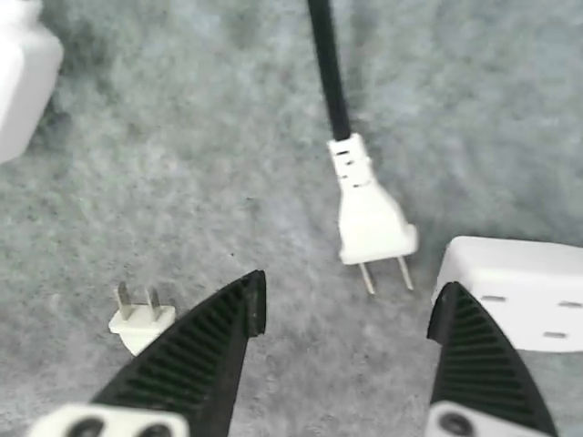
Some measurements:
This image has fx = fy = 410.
### Check which of the white plug at pixel 372,218 and the spot at pixel 540,50 is farther from the camera.
The white plug at pixel 372,218

### From the viewpoint of this shot, is the spot at pixel 221,88 under 9 centimeters away? (yes/no)
No

### Out of the spot at pixel 117,363 and the white outlet at pixel 520,287, which one is the farther away?
The spot at pixel 117,363

